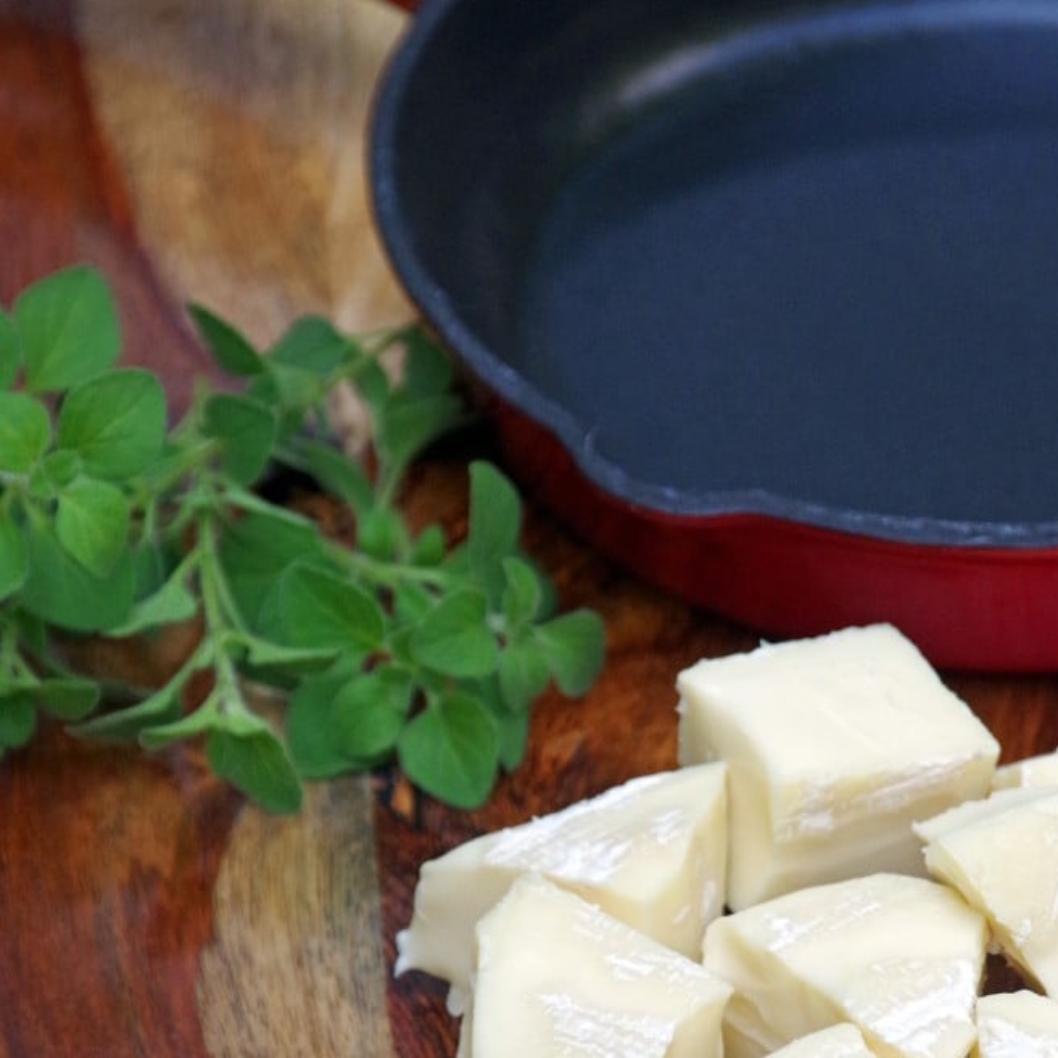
### What's the distance to the oregano leaf at (x=66, y=329) from the camera position? [centimeters]
34.8 cm.

### Quick check: width of the oregano leaf at (x=66, y=329)? [centimeters]
1.4 cm.

